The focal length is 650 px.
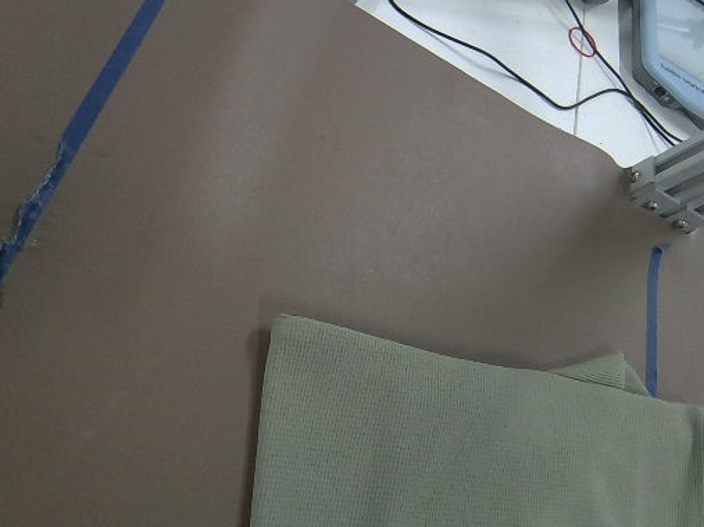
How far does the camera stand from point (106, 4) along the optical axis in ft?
1.139

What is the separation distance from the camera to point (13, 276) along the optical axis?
0.280m

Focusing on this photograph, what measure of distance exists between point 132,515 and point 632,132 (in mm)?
670

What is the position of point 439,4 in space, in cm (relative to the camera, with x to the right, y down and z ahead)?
(9.0, -26.5, 65.6)

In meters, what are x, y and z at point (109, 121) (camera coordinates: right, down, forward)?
(-0.124, -0.073, 0.325)

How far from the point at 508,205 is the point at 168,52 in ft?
0.790

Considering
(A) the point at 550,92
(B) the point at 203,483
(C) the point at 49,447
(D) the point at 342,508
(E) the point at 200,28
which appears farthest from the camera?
(A) the point at 550,92

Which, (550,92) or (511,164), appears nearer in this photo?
(511,164)

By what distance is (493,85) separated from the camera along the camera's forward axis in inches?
25.74

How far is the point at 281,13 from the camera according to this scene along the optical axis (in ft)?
1.331

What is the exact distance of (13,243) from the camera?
11.19 inches

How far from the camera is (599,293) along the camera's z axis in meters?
0.457

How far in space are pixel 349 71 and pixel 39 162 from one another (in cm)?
20.2

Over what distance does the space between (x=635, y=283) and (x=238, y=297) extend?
30.6 centimetres

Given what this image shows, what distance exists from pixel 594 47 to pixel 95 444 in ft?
2.329

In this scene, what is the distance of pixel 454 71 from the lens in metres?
0.466

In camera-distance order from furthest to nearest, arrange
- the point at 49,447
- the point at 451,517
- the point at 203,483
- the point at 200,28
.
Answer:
1. the point at 200,28
2. the point at 451,517
3. the point at 203,483
4. the point at 49,447

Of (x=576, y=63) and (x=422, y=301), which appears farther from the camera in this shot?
(x=576, y=63)

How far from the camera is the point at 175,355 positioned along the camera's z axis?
30.2cm

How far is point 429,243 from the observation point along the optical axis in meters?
0.400

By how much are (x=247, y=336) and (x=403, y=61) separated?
0.231m

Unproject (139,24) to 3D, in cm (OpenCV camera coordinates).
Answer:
(-11.9, -13.4, 35.3)

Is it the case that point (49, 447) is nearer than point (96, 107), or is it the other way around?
point (49, 447)
